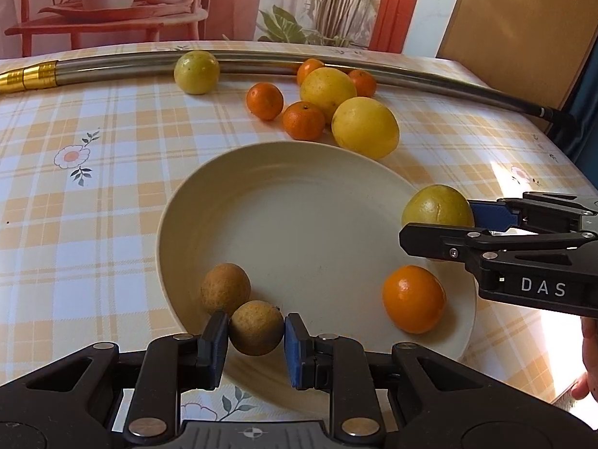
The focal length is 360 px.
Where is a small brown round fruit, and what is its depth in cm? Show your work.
Position in the image: (256, 327)
Endpoints: (256, 300), (256, 356)
Span in the image = 356 - 300 = 56 px
Actual span ≈ 2.1 cm
Depth = focal length × actual span / span in the image = 360 × 2.1 / 56 = 13.5 cm
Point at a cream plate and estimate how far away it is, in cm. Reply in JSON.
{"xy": [309, 208], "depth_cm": 24.1}
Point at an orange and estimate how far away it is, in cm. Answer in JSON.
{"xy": [414, 298], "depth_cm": 17.8}
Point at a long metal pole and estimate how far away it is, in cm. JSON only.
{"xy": [145, 70], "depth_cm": 33.7}
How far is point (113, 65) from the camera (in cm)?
32.5
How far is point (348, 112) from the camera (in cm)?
27.5
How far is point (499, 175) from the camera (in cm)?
32.5
